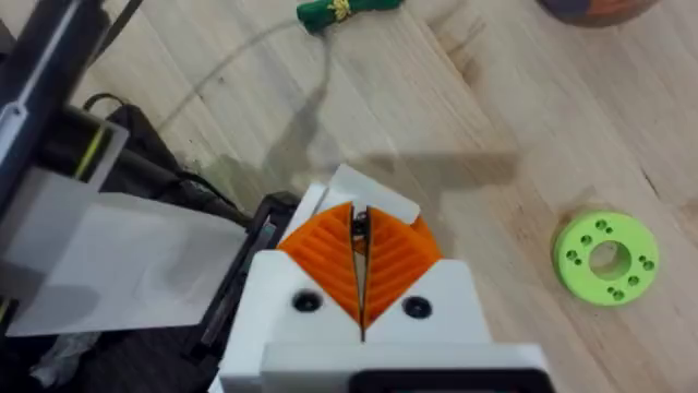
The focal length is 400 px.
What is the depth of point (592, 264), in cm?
39.4
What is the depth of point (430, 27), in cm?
38.7
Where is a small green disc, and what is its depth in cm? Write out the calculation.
Position in the image: (612, 284)
Edges: (605, 211), (605, 305)
Size in pixels = 305 - 211 = 94 px
Physical size ~ 9.1 cm
Depth = focal length * physical size / size in pixels = 400 * 9.1 / 94 = 38.7 cm
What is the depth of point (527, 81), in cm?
38.5
